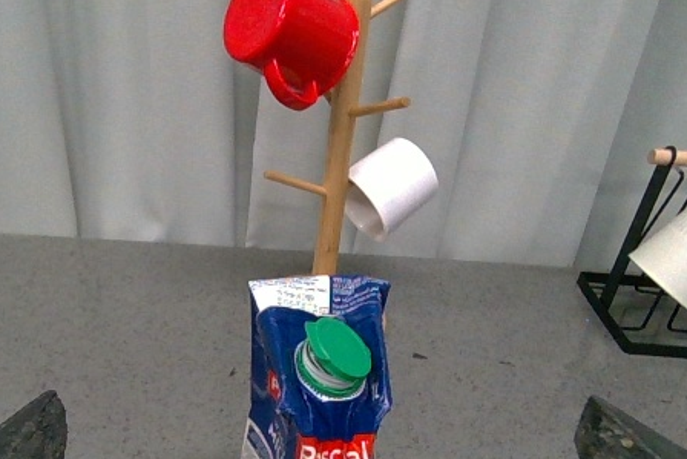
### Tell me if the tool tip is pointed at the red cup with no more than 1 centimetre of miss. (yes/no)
No

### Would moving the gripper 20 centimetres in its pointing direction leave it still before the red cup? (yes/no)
Yes

